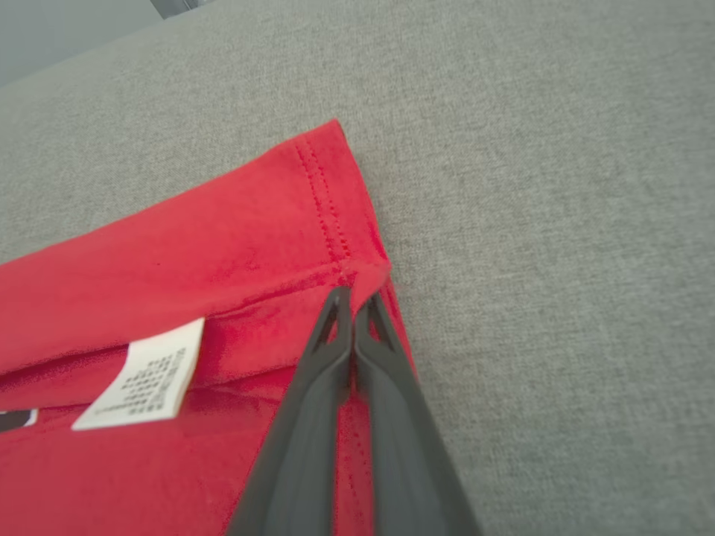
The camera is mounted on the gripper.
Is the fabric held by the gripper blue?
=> No, the fabric is red.
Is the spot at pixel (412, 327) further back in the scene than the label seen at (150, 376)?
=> yes
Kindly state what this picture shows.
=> The picture shows a dark gripper grasping a red piece of fabric with a white tag on a grey surface.
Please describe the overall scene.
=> A dark gripper is pinching a fold of red fabric that lies on a grey, textured surface. A white tag with printed text protrudes from the fabric on the left side. The edge of the grey surface is visible in the upper left corner.
